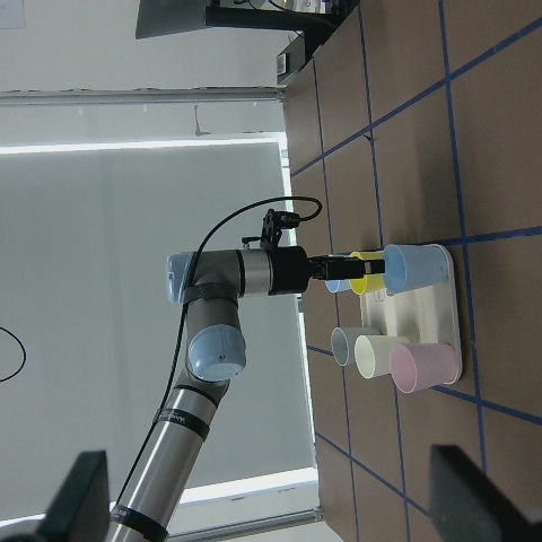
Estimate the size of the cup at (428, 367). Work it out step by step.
Real size ≈ 10.0 cm
Edge pixels: (391, 369), (458, 366)
Size in the image = √((458 - 391)² + (369 - 366)²) = 67 px
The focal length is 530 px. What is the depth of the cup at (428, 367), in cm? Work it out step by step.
Depth = focal length × real size / size in the image = 530 × 10.0 / 67 = 79.1 cm
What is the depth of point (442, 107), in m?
0.79
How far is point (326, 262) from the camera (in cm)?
76.8
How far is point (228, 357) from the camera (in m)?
0.68
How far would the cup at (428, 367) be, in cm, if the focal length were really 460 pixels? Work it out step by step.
Depth = focal length × real size / size in the image = 460 × 10.0 / 67 = 68.7 cm
